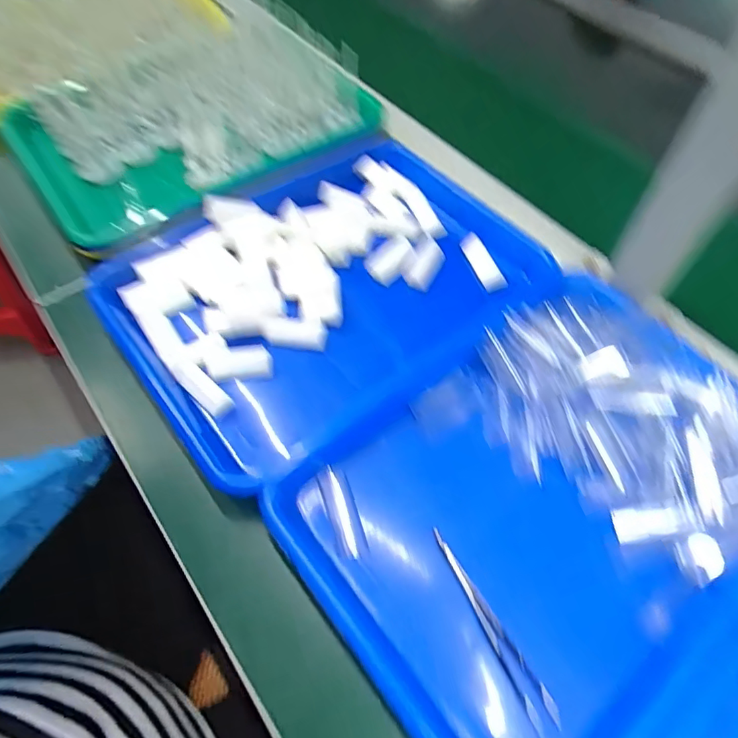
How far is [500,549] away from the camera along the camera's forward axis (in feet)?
1.148

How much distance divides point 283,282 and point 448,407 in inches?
7.06

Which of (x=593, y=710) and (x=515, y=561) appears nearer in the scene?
(x=593, y=710)

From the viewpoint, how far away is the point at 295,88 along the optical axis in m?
0.571

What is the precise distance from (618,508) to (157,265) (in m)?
0.405

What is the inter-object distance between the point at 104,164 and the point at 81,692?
456 millimetres

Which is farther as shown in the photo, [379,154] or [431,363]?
[379,154]

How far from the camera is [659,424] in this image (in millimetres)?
347

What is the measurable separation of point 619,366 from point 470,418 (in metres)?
0.113

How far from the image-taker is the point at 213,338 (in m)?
0.404

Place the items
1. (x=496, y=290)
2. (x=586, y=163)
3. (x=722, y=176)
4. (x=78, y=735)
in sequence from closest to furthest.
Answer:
(x=78, y=735) < (x=722, y=176) < (x=496, y=290) < (x=586, y=163)

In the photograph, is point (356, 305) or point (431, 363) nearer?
point (431, 363)

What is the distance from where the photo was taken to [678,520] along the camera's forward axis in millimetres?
326

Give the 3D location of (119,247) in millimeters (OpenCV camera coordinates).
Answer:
(-210, -103, 440)

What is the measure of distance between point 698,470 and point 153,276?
0.438 m

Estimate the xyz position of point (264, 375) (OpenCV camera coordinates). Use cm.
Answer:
(-8.1, 0.5, 40.2)

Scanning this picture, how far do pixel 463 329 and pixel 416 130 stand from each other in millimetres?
271

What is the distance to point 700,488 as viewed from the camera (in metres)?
0.331

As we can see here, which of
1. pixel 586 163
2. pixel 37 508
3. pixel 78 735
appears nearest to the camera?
pixel 78 735

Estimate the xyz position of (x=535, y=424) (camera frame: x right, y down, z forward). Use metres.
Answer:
(0.121, 0.040, 0.367)

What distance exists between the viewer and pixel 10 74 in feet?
2.104

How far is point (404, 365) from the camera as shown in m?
0.393

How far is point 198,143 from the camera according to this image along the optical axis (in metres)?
0.519
